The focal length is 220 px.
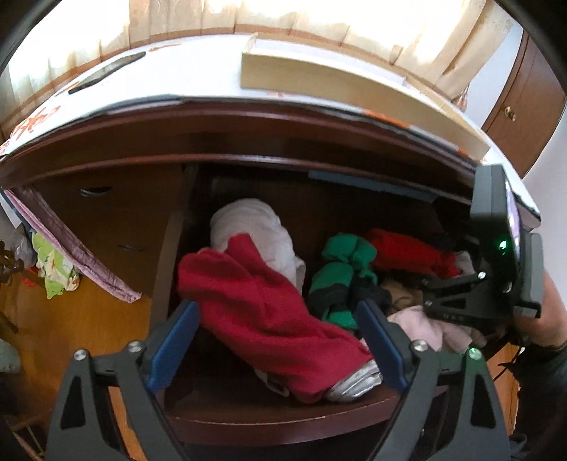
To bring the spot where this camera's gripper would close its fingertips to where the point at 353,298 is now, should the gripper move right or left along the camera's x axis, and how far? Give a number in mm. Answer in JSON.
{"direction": "right", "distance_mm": 58}

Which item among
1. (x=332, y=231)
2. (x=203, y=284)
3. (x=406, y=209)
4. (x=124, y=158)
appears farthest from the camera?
(x=406, y=209)

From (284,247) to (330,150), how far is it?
0.290 ft

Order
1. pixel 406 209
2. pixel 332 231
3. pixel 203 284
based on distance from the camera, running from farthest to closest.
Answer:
pixel 406 209
pixel 332 231
pixel 203 284

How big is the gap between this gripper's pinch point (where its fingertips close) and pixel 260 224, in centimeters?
8.0

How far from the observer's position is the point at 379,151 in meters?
0.149

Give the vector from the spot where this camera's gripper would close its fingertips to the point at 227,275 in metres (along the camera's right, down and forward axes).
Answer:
(-0.029, -0.015, -0.004)

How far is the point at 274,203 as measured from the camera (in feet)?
0.888

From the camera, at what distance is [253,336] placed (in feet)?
0.375

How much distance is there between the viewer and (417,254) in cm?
21.5

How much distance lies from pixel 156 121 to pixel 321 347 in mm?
183

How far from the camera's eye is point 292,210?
0.269m

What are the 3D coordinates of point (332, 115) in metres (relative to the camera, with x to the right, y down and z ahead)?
(0.039, -0.089, 0.131)

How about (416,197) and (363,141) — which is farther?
(416,197)

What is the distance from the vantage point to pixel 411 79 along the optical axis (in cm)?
27.0

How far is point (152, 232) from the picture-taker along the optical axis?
0.312 m

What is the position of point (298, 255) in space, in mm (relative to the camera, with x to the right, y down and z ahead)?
(24, 16, 240)

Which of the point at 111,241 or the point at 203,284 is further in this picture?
the point at 111,241

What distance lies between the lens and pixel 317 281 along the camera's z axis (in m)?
0.177

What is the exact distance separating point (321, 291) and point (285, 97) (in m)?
0.141

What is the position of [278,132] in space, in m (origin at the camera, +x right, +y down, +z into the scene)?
(0.001, -0.076, 0.138)

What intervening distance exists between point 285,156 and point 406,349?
0.513 feet

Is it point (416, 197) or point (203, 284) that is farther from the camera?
point (416, 197)

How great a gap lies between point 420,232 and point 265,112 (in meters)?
0.299

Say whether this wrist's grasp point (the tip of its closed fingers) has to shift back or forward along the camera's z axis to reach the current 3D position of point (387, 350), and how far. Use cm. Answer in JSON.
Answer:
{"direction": "back", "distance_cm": 5.8}

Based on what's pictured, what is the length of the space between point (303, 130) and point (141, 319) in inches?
33.93

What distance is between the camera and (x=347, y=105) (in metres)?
0.136
